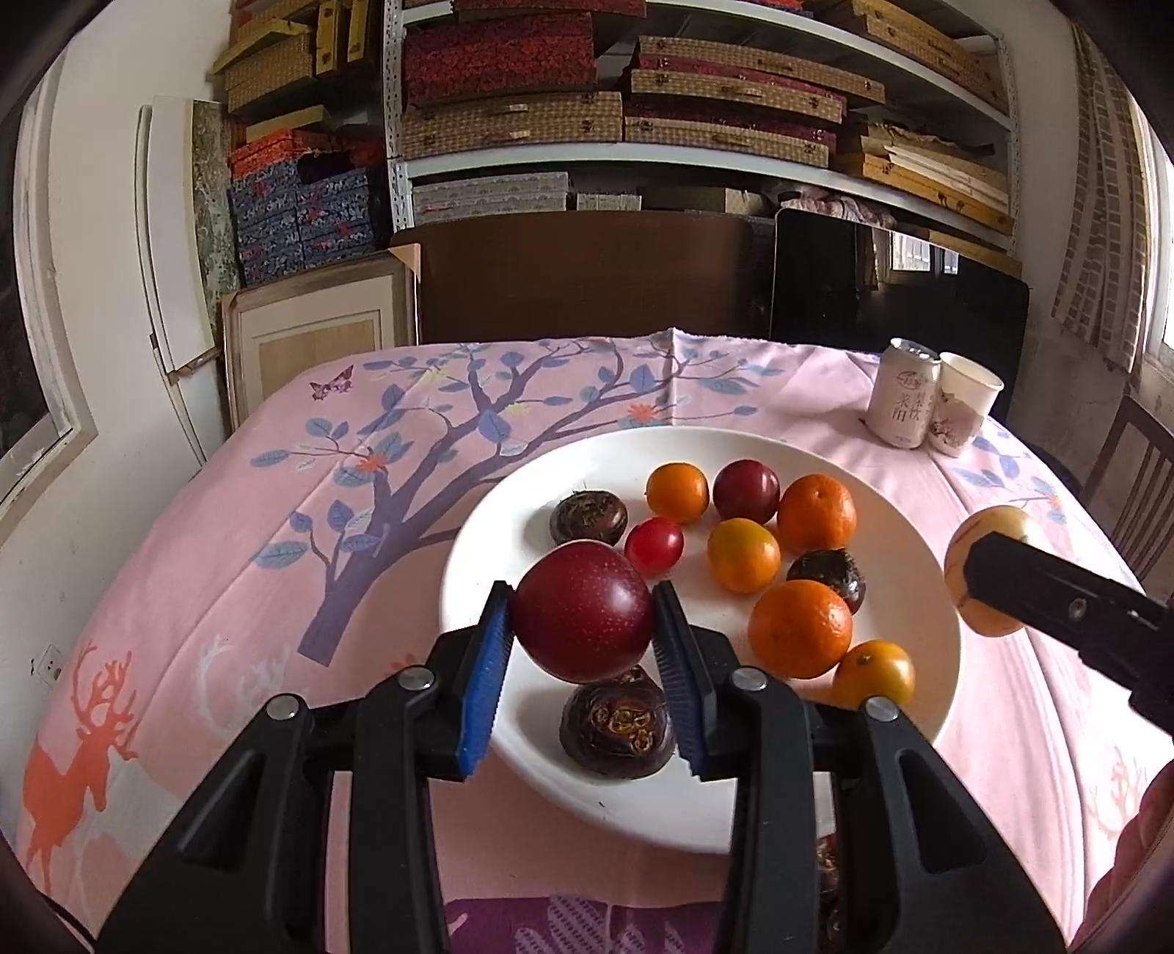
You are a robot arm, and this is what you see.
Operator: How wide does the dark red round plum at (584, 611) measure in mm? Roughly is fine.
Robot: 35 millimeters.
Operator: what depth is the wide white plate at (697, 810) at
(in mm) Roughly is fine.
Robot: 122 millimeters.
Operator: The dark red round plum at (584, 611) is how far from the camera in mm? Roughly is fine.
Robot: 103 millimeters.
